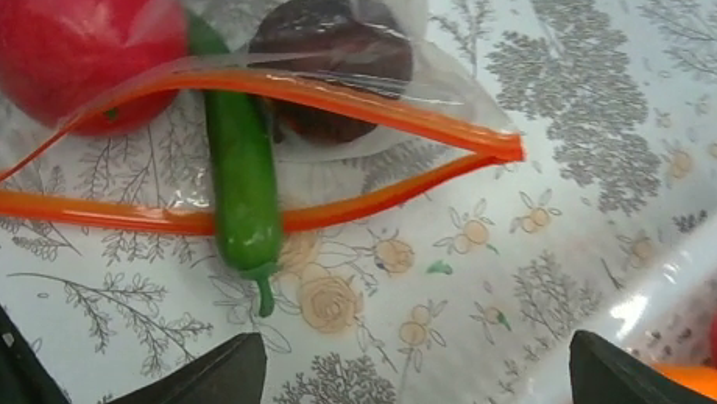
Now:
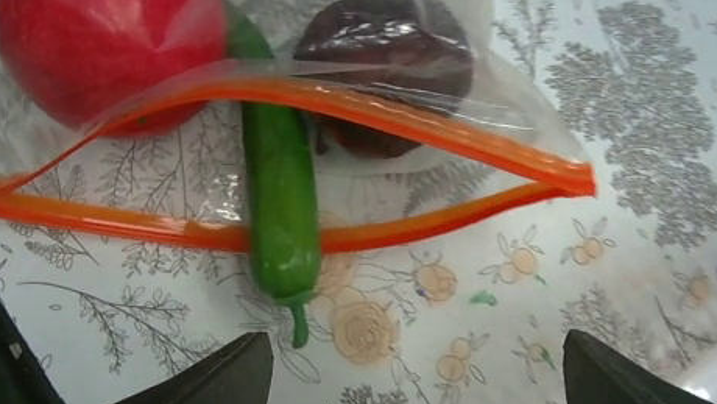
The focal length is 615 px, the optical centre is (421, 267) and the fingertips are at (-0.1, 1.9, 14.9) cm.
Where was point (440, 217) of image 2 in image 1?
[391, 191]
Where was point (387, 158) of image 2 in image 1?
[339, 143]
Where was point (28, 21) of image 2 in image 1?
[7, 28]
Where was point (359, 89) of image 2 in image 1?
[305, 76]
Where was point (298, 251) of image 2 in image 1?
[260, 227]
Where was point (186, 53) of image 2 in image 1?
[148, 49]
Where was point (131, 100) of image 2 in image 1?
[103, 95]
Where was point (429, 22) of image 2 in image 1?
[361, 13]
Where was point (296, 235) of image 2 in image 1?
[256, 210]
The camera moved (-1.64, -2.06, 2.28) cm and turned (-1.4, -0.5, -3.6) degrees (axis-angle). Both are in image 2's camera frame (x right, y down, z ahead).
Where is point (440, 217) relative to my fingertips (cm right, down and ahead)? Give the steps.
In image 1: (391, 191)
Lens distortion: small
Without the rotation = (391, 191) rotated by (1.4, 0.5, 3.6) degrees = (402, 174)
Shift in y = 174 - 217 = -43 px
Pixels from centre = 174 - 267 = -93 px
Depth = (focal length * move down - pixels from centre * move ahead) / shift = (615 * (-2.06) - (-93) * 2.28) / (-43) = (-1266.9 - (-212.04)) / (-43) = -1054.86 / (-43) = 24.5 cm
Right of the camera = (x - centre x) * depth / focal length = (440 - 421) * 24.5 / 615 = 0.8 cm
Down from the camera = (y - centre y) * depth / focal length = (217 - 267) * 24.5 / 615 = -2.0 cm
From the fingertips = (right, down, depth) - fingertips = (0.8, -2.0, 24.5) - (-0.1, 1.9, 14.9) = (0.9, -3.9, 9.6) cm
Would the fingertips close on that exact spot? no
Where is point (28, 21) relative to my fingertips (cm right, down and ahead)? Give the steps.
In image 1: (7, 28)
Lens distortion: small
Without the rotation = (7, 28) rotated by (1.4, 0.5, 3.6) degrees = (27, -14)
Shift in y = -14 - 21 = -35 px
Pixels from centre = -14 - 267 = -281 px
Depth = (focal length * move down - pixels from centre * move ahead) / shift = (615 * (-2.06) - (-281) * 2.28) / (-35) = (-1266.9 - (-640.68)) / (-35) = -626.22 / (-35) = 17.9 cm
Right of the camera ~ -11.6 cm
Down from the camera ~ -7.3 cm
From the fingertips = (right, down, depth) - fingertips = (-11.6, -7.3, 17.9) - (-0.1, 1.9, 14.9) = (-11.5, -9.2, 3.0) cm
Would the fingertips close on that exact spot? no
